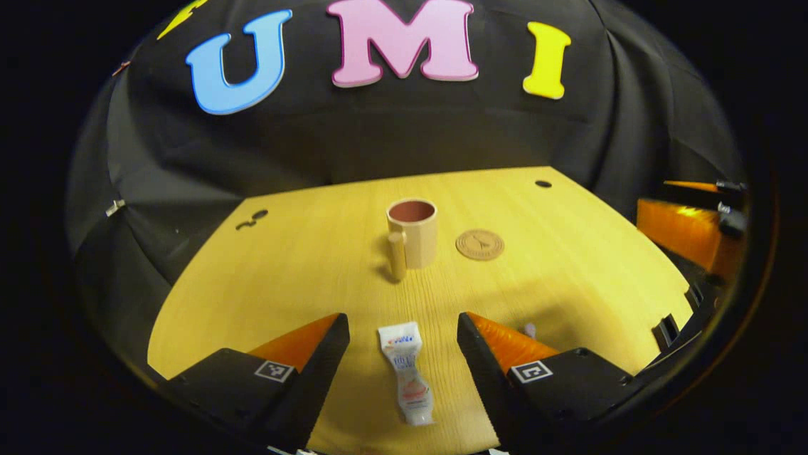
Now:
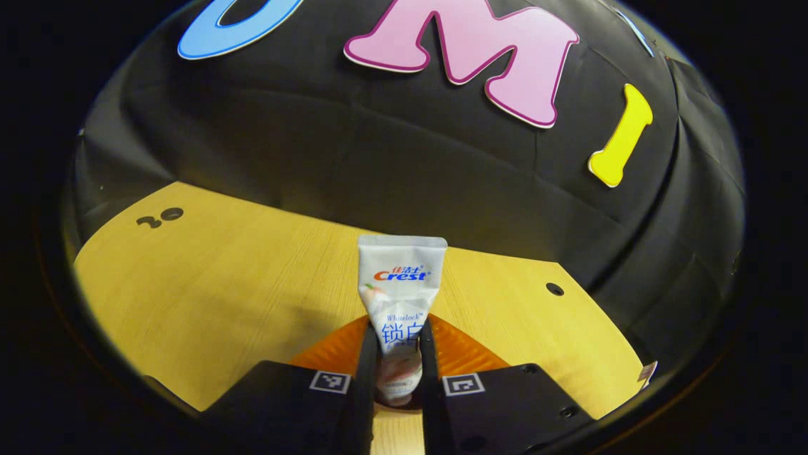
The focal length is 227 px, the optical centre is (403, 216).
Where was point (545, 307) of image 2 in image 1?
[533, 196]
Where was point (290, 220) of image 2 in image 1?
[344, 187]
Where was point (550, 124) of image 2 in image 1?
[476, 74]
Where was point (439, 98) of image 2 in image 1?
[399, 87]
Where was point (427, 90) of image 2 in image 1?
[390, 85]
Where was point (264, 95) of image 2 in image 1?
[297, 120]
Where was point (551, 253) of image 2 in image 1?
[539, 159]
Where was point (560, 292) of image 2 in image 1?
[548, 185]
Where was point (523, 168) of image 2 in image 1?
[473, 108]
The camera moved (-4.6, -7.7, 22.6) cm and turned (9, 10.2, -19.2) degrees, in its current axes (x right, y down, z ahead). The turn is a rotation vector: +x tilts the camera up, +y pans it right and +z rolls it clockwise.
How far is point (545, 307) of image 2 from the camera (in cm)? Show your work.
Same point in image 1: (533, 196)
Lens distortion: too large to triangulate
Depth: about 34.9 cm
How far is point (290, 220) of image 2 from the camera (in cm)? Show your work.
Same point in image 1: (344, 187)
Lens distortion: too large to triangulate
Depth: about 39.3 cm
